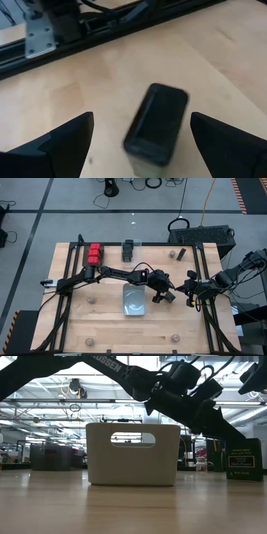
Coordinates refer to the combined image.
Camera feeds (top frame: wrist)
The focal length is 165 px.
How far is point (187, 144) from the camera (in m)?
0.174
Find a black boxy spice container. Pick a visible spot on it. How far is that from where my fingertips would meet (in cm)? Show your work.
Where the fingertips would meet: at (142, 121), depth ≈ 11.0 cm
Black boxy spice container: at (157, 126), depth ≈ 10.4 cm
Forward = object depth - fingertip depth = 10.4 - 11.0 = -0.6 cm
Right of the fingertips ≈ 0.9 cm
Down from the fingertips ≈ 0.2 cm
Total distance = √(forward² + right² + down²) = √((-0.6)² + 0.9² + 0.2²) = 1.1 cm
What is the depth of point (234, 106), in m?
0.193
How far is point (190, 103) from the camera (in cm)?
20.3
